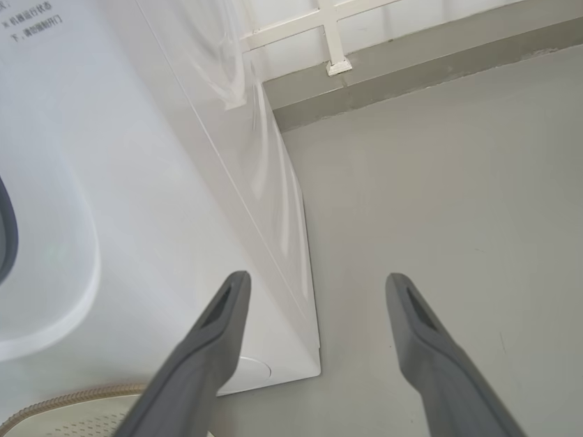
**Let me know the depth of the spot at [526, 41]. Measure in centimetres. Tell me briefly.**
82.8 cm or so.

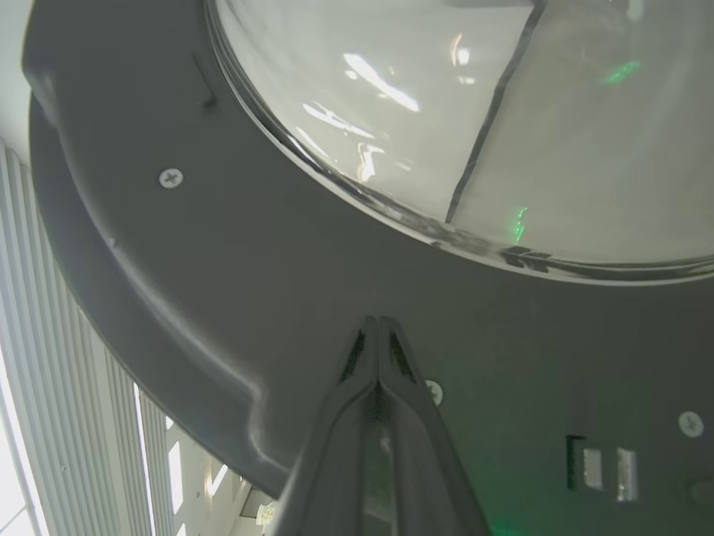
**Let me know the depth of the spot at [112, 88]. Measure in centimetres. Tell me briefly.**
12.4 cm or so.

